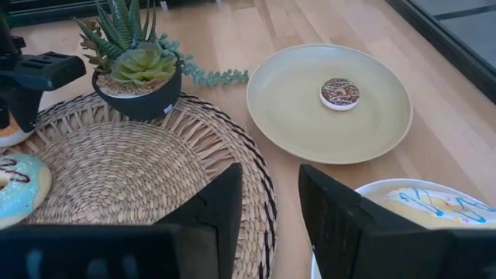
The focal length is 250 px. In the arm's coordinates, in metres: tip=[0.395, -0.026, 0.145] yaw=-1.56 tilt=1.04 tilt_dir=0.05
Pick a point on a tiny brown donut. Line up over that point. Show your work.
Tiny brown donut: at (339, 92)
Spot straight below the gripper: (268, 262)
Error right in the picture ≈ 0.099 m
Error up in the picture ≈ 0.192 m
Picture right, in the arm's axes = (cos(yaw), sin(yaw)) = (cos(-1.56), sin(-1.56)) = (0.011, -1.000)
Picture up, in the arm's axes = (-sin(yaw), cos(yaw)) = (1.000, 0.011)
Move = error right × picture right + error up × picture up = 0.099 × (0.011, -1.000) + 0.192 × (1.000, 0.011) = (0.193, -0.097) m
Goal = tip + move = (0.395, -0.026) + (0.193, -0.097) = (0.588, -0.123) m
Distance to move = √(0.193² + (-0.097)²) = 0.216 m
Already lined up (within 0.02 m)? 0.216 ≥ 0.02, so no
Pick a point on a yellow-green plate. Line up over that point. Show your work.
Yellow-green plate: at (294, 116)
Spot straight below the gripper: (268, 262)
Error right in the picture ≈ 0.041 m
Error up in the picture ≈ 0.166 m
Picture right, in the arm's axes = (cos(yaw), sin(yaw)) = (cos(-1.56), sin(-1.56)) = (0.011, -1.000)
Picture up, in the arm's axes = (-sin(yaw), cos(yaw)) = (1.000, 0.011)
Move = error right × picture right + error up × picture up = 0.041 × (0.011, -1.000) + 0.166 × (1.000, 0.011) = (0.166, -0.039) m
Goal = tip + move = (0.395, -0.026) + (0.166, -0.039) = (0.561, -0.065) m
Distance to move = √(0.166² + (-0.039)²) = 0.171 m
Already lined up (within 0.02 m)? 0.171 ≥ 0.02, so no
